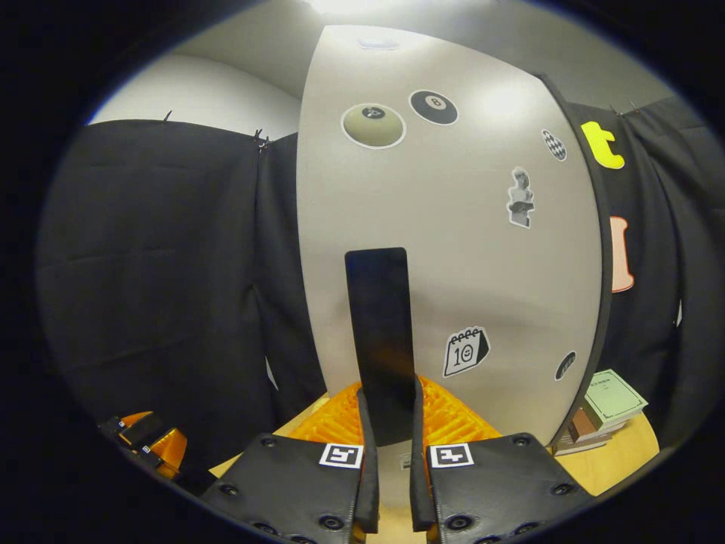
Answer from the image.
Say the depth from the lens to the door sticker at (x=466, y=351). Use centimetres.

19.1 centimetres

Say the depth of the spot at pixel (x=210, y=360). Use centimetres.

68.4 centimetres

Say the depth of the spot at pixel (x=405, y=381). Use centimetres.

13.0 centimetres

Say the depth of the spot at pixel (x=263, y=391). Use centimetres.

80.6 centimetres

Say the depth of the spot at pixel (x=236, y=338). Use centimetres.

74.2 centimetres

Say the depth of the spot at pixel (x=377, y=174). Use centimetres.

16.9 centimetres

